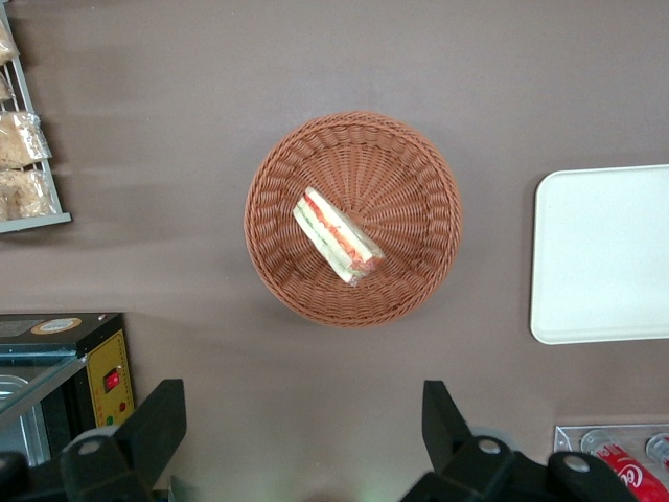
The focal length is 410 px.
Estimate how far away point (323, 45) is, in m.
0.548
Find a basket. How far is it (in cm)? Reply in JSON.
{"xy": [419, 168], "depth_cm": 55.1}
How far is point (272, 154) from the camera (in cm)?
52.7
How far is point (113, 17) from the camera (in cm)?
54.5
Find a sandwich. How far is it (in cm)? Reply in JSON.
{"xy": [338, 234], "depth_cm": 50.8}
